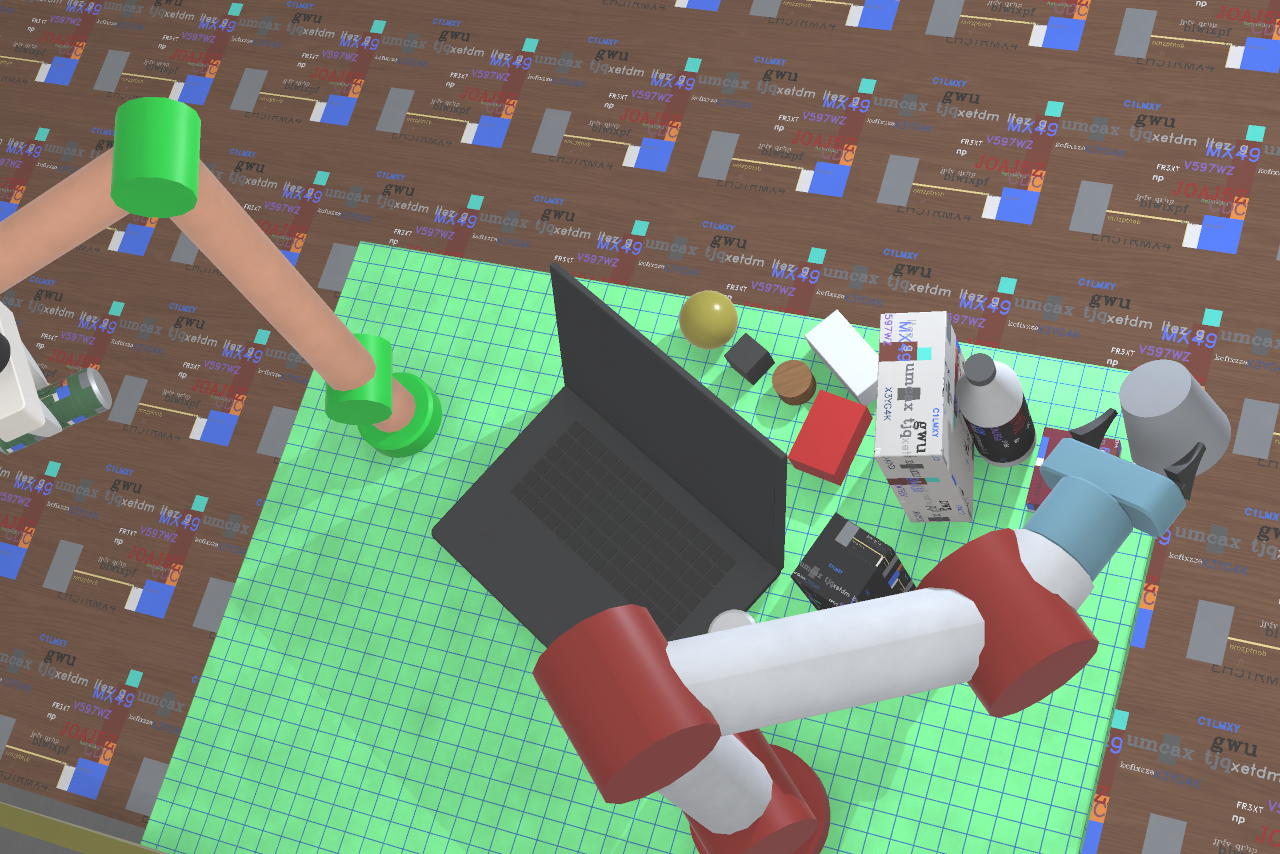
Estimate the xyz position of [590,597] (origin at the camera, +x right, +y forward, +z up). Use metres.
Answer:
(-0.055, 2.166, -0.188)

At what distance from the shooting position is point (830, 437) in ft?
6.961

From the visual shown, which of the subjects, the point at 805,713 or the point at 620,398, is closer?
the point at 805,713

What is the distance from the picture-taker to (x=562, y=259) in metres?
3.260

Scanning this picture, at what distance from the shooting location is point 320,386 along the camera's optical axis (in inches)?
93.74

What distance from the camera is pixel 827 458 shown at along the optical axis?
2.114 m

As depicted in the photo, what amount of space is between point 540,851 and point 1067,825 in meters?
0.553

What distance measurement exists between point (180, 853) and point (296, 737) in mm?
183

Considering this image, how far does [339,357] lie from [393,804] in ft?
1.626

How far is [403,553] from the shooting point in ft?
7.439

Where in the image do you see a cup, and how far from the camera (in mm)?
[1170,417], 1678 mm

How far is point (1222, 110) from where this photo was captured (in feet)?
9.858

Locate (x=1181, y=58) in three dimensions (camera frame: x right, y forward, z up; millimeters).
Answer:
(842, 3056, 573)

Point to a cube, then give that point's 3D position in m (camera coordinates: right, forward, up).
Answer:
(749,359), at (0.122, 2.184, 0.075)

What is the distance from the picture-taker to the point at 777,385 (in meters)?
2.174

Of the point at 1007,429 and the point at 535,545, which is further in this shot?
the point at 535,545

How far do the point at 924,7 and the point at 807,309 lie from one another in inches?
21.96

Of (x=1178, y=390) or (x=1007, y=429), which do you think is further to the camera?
(x=1007, y=429)

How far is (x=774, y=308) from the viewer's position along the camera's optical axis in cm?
311.2
